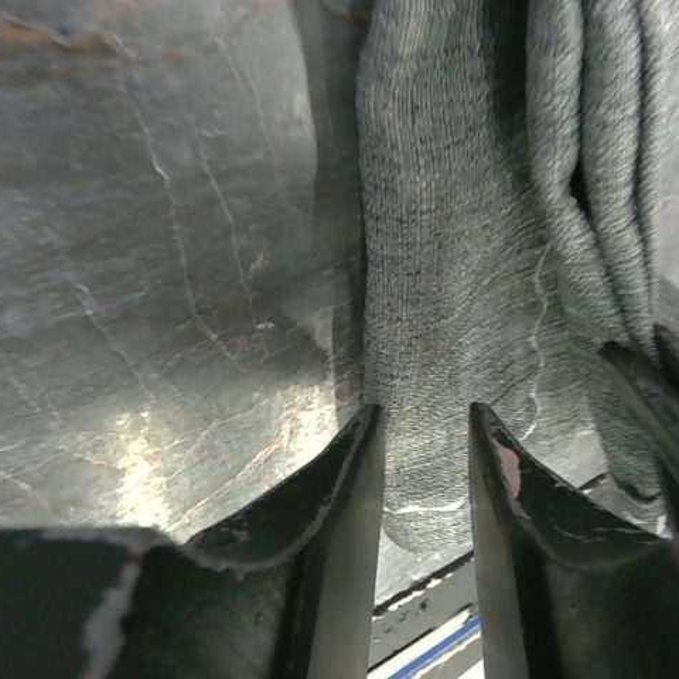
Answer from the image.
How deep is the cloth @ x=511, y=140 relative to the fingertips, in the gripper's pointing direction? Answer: approximately 4.1 centimeters
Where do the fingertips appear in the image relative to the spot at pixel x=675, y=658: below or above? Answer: above
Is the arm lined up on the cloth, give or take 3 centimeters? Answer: no
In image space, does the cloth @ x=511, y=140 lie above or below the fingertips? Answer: above
